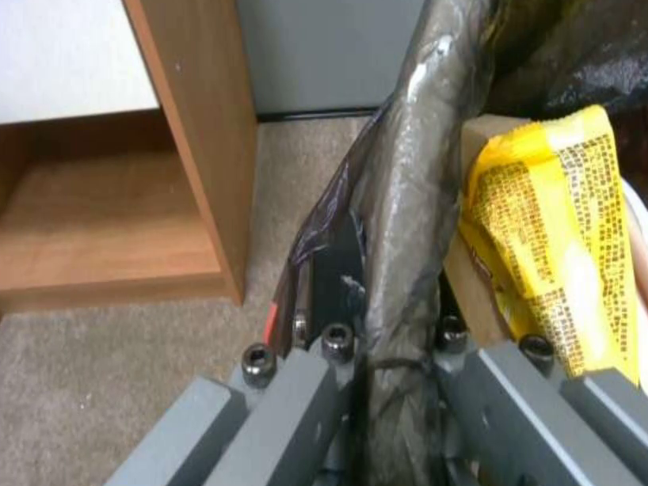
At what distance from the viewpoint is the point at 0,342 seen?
1.843 feet

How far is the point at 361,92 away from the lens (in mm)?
714

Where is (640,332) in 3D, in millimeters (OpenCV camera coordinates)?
(138, 29, 172)

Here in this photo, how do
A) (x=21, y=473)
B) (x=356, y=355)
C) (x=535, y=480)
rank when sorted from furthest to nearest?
(x=21, y=473)
(x=356, y=355)
(x=535, y=480)

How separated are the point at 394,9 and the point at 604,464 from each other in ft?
2.107

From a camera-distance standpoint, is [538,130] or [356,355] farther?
[538,130]

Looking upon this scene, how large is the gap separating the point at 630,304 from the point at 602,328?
0.024 meters

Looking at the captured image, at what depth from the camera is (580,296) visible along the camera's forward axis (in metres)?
0.151

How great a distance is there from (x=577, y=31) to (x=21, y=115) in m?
0.441

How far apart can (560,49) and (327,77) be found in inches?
21.85

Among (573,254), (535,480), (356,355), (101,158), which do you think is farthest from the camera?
(101,158)

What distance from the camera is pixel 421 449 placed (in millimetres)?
97

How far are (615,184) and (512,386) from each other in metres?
0.116

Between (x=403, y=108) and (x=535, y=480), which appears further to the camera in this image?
(x=403, y=108)

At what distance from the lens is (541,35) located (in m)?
0.168

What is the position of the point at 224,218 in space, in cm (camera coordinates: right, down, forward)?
(-12.8, -2.3, 49.8)

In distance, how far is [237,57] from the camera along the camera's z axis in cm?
60.1

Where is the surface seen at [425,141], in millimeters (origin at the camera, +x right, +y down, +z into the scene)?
(28, -21, 109)

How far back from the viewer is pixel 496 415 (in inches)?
3.42

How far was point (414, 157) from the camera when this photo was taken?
108mm

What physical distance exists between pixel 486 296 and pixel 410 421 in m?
0.092

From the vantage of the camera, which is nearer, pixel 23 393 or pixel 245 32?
pixel 23 393

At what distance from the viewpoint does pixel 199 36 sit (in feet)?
1.410
